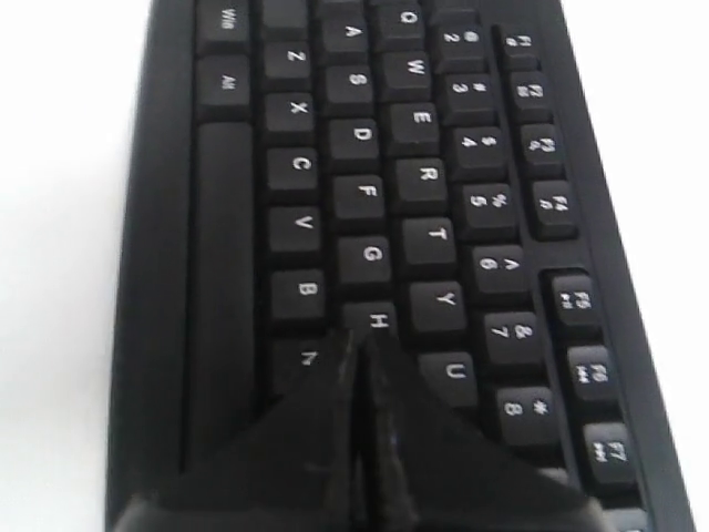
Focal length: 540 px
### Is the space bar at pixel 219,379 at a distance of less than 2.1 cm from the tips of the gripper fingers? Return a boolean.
False

